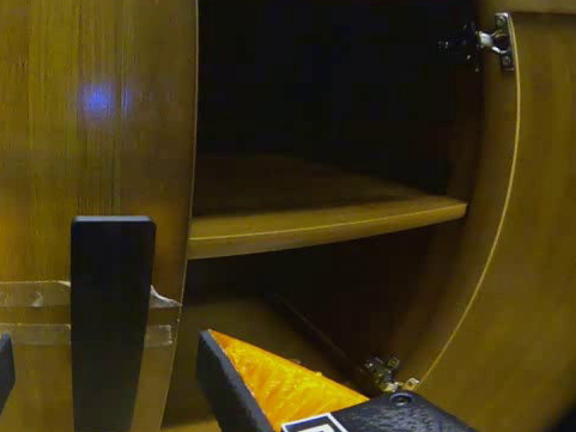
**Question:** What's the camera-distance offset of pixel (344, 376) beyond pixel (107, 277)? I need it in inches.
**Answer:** 13.1 in.

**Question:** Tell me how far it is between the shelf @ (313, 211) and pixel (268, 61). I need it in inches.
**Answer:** 12.0 in.

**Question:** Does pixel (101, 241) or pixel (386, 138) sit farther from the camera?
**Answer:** Pixel (386, 138).

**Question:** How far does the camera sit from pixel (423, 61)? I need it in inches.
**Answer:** 12.5 in.

